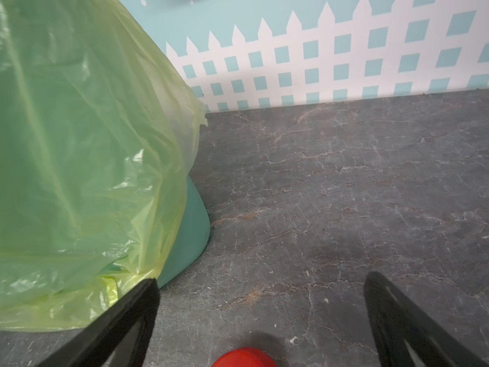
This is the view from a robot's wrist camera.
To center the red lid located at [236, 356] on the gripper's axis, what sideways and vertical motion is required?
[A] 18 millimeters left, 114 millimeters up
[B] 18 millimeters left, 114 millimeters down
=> B
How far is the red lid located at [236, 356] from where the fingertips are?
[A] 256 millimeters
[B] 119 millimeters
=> B
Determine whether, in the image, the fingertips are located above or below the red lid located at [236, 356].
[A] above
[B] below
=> A
